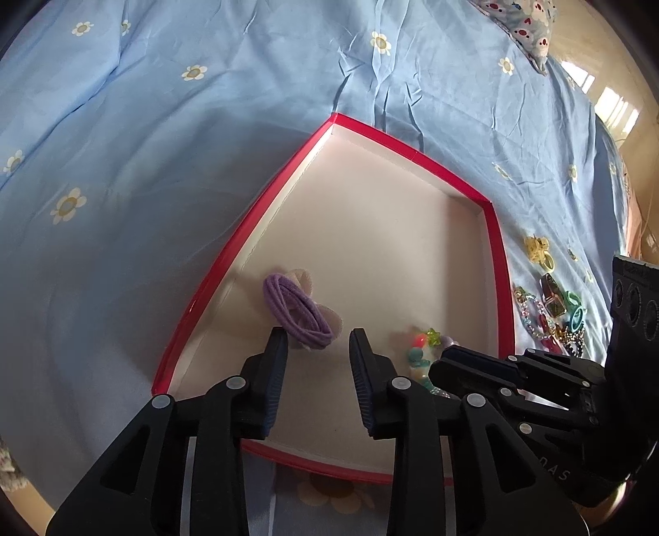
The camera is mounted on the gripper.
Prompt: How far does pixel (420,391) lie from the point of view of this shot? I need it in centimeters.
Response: 7.2 cm

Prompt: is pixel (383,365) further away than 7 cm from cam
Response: yes

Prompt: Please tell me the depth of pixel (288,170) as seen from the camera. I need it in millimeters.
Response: 170 mm

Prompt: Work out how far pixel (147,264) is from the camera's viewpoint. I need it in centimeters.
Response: 14.7 cm

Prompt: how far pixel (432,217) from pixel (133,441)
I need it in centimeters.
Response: 27.0 cm

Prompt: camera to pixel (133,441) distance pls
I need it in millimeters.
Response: 45 mm

